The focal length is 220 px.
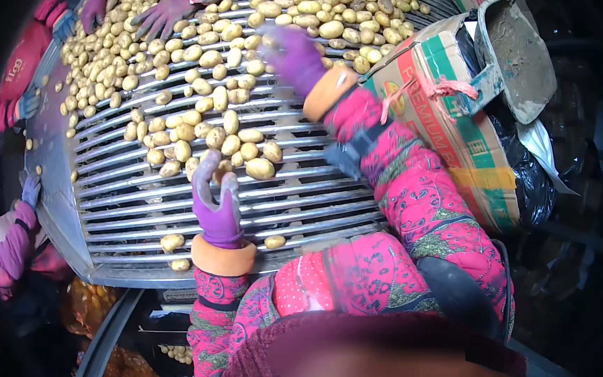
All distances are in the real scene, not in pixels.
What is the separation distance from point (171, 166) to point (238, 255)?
231 millimetres

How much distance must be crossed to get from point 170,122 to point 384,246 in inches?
17.31

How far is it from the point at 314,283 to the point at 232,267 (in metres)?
0.127

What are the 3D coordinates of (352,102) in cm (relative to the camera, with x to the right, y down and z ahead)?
(7.2, -12.2, 28.7)

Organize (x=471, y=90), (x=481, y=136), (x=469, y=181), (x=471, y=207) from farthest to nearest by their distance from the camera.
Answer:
1. (x=471, y=207)
2. (x=469, y=181)
3. (x=481, y=136)
4. (x=471, y=90)

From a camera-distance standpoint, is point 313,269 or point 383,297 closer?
point 383,297

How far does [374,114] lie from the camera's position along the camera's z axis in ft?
0.948

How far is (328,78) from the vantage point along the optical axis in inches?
10.80

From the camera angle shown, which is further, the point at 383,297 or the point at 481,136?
the point at 481,136

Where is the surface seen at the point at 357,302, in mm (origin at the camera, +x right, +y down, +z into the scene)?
(52, 110, 183)

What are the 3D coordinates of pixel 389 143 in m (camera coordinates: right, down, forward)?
(0.125, -0.064, 0.288)

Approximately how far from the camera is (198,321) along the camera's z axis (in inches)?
11.26

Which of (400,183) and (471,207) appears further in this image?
(471,207)

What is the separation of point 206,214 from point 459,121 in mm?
383

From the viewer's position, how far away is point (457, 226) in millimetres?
184

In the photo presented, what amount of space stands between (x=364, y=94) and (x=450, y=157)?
17.4 centimetres

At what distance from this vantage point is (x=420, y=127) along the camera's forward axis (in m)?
0.318

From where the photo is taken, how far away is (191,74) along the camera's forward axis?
1.175 ft

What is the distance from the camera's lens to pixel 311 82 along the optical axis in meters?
0.286

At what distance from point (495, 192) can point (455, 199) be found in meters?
0.116

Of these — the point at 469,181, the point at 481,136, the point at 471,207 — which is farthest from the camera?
the point at 471,207

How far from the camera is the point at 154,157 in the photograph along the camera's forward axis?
0.360 m

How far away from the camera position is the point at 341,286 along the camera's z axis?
8.34 inches
